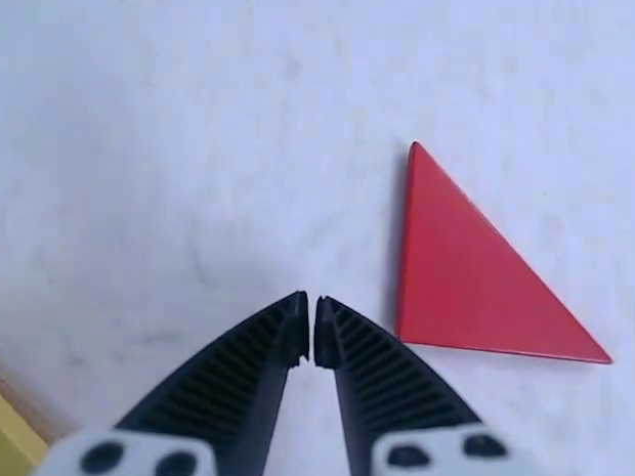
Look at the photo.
The 3D distance between the bench at (146, 114) and the point at (487, 383) comes to 15 cm.
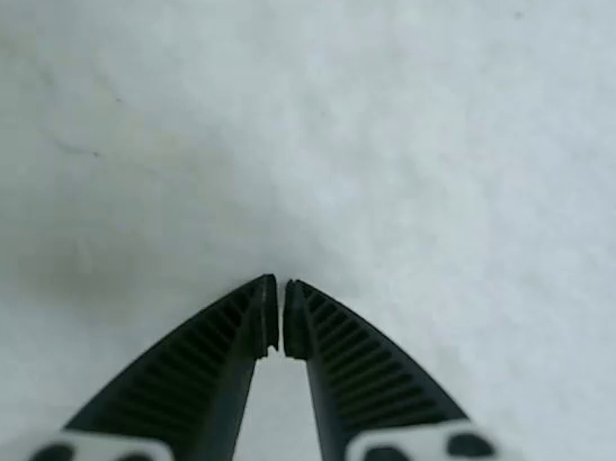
The 3D distance between the point at (536, 124) and the point at (581, 319) comes to 5 cm.
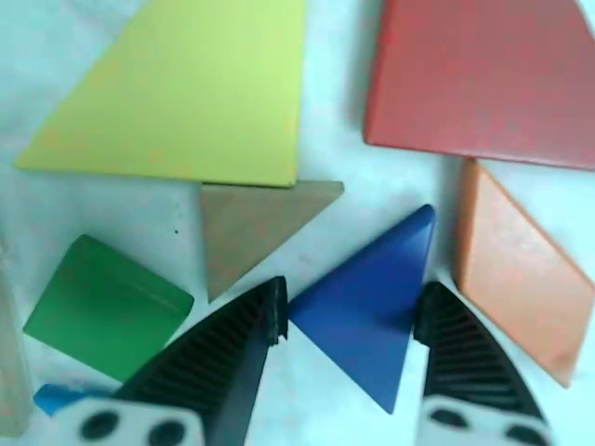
The 3D distance between the dark blue triangle at (367, 308) and the orange parallelogram at (521, 269) comes to 4 cm.
